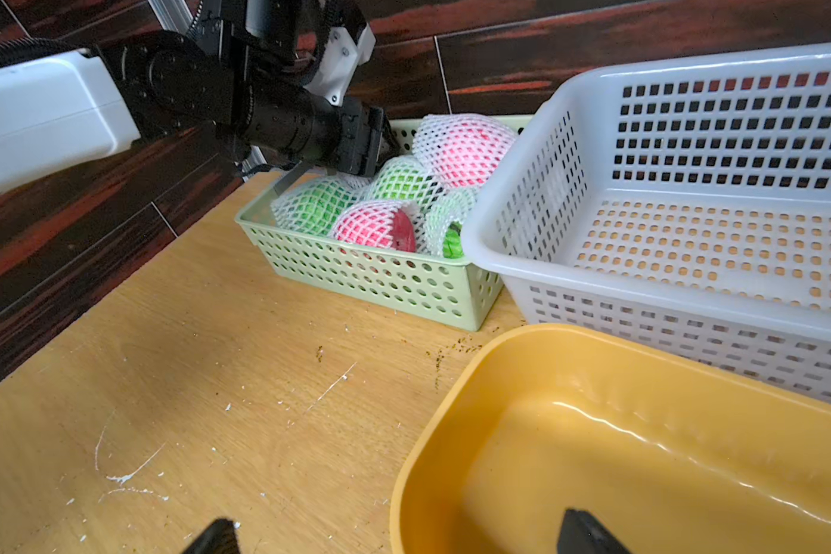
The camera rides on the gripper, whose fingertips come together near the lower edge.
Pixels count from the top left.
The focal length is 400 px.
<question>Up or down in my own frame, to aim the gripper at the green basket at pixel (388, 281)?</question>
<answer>down</answer>
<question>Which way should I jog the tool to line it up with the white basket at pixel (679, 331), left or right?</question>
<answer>right</answer>
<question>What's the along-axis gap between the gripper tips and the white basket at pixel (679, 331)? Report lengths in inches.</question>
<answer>~5.1 in</answer>
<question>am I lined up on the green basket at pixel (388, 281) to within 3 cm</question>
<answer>no</answer>
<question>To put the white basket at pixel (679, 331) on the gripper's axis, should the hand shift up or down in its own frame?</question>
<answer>down</answer>
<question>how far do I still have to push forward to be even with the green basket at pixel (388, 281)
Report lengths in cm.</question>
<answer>~26.3 cm</answer>
